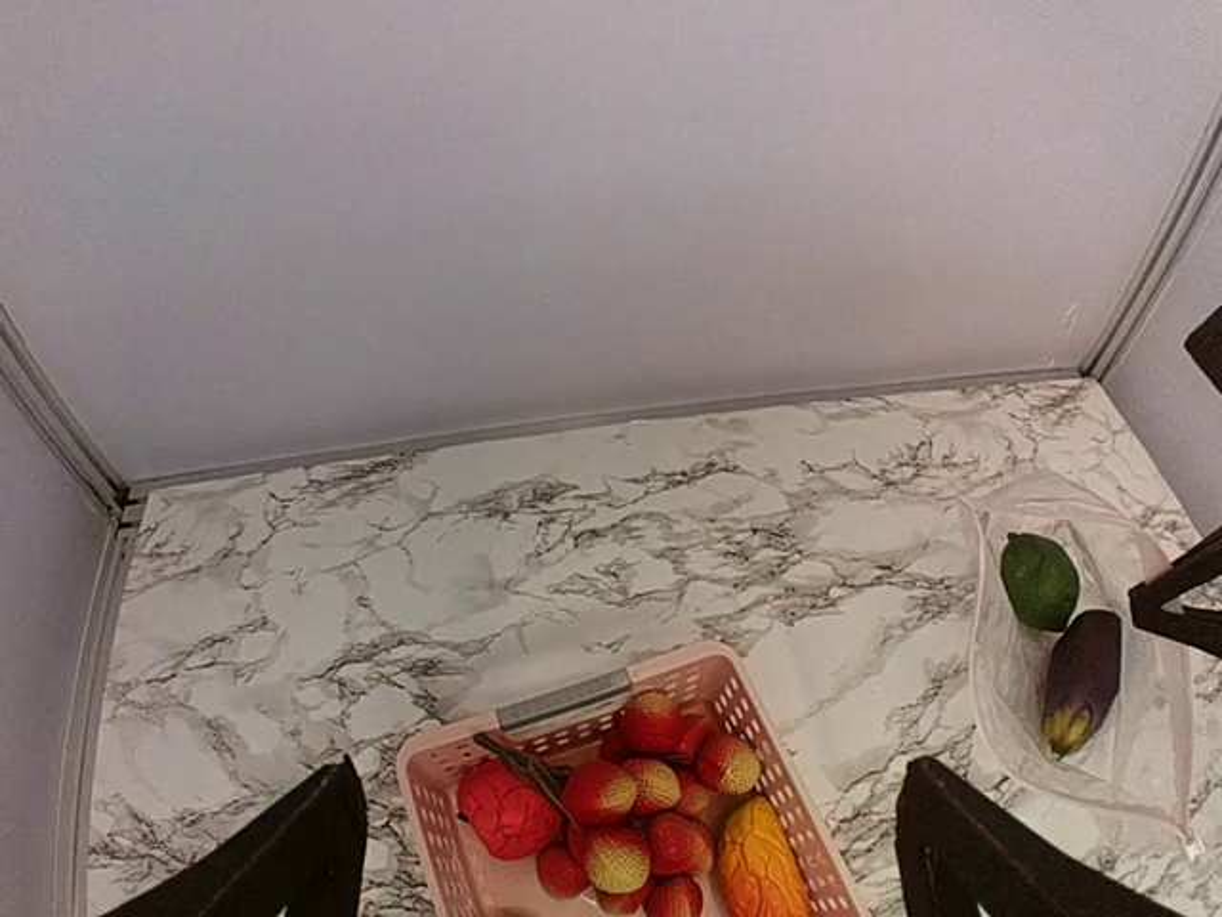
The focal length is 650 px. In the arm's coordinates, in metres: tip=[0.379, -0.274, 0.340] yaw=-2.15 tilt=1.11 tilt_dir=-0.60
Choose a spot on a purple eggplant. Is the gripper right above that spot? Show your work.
Purple eggplant: pixel (1081, 679)
Spot straight below the gripper: (613, 876)
Gap right in the image ≈ 0.333 m
Gap up in the image ≈ 0.092 m
Image right, in the arm's axes = (cos(yaw), sin(yaw)) = (cos(-2.15), sin(-2.15)) = (-0.547, -0.837)
Image up, in the arm's axes = (-sin(yaw), cos(yaw)) = (0.837, -0.547)
Move = gap right × image right + gap up × image up = 0.333 × (-0.547, -0.837) + 0.092 × (0.837, -0.547) = (-0.105, -0.329) m
Goal = tip + move = (0.379, -0.274) + (-0.105, -0.329) = (0.274, -0.603) m
Length of the move = √((-0.105)² + (-0.329)²) = 0.345 m
Lined up (within 0.02 m)? 0.345 ≥ 0.02, so no
